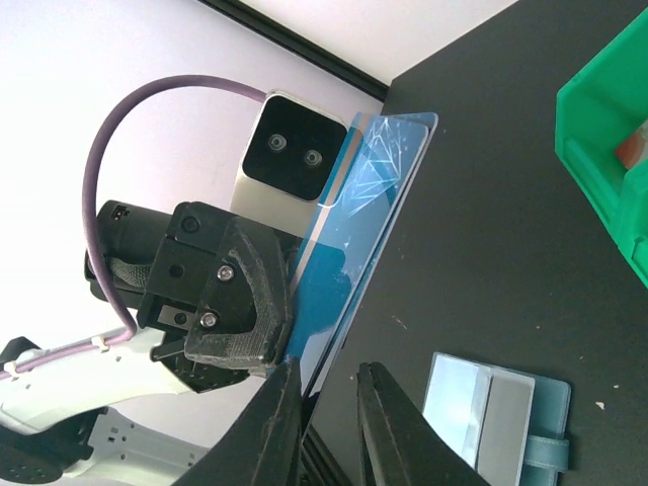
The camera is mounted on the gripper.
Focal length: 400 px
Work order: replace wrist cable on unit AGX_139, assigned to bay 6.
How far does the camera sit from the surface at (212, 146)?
0.811m
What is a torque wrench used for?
A torque wrench is used to tighten a bolt or nut to a set torque.
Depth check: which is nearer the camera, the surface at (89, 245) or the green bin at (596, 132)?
the surface at (89, 245)
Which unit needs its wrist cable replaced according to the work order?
The work order says unit AGX_139 needs its wrist cable replaced.
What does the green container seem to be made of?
The green container seems to be made of plastic.
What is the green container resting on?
The green container is resting on a dark, flat surface.
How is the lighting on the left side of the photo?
Very bright, with a washed-out white background.
